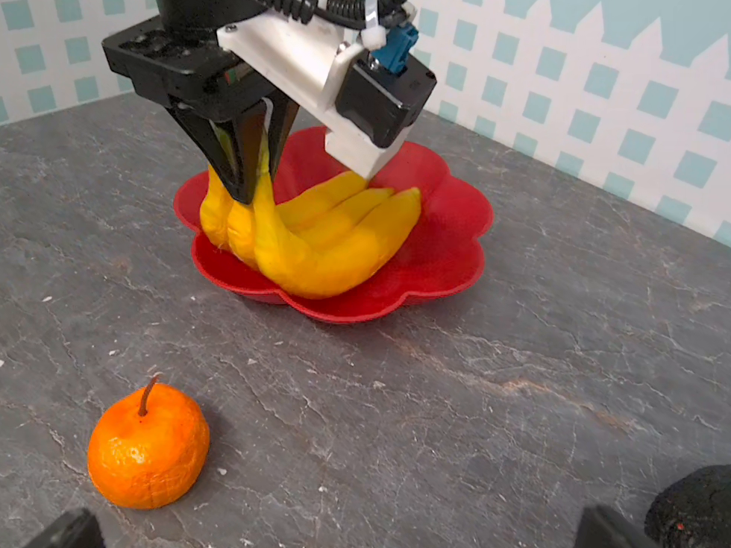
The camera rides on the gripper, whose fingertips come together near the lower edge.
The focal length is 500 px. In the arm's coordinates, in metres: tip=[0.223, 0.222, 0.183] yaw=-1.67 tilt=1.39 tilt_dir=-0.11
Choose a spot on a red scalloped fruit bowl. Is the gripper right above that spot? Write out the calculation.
Red scalloped fruit bowl: pixel (438, 264)
Spot straight below the gripper: below the image
Gap right in the image ≈ 0.093 m
Gap up in the image ≈ 0.274 m
Image right, in the arm's axes = (cos(yaw), sin(yaw)) = (cos(-1.67), sin(-1.67)) = (-0.099, -0.995)
Image up, in the arm's axes = (-sin(yaw), cos(yaw)) = (0.995, -0.099)
Move = gap right * image right + gap up * image up = 0.093 * (-0.099, -0.995) + 0.274 * (0.995, -0.099) = (0.263, -0.120) m
Goal = tip + move = (0.223, 0.222) + (0.263, -0.120) = (0.486, 0.102) m
Distance to move = sqrt(0.263^2 + (-0.120)^2) = 0.289 m
Lined up (within 0.02 m)? 0.289 >= 0.02, so no
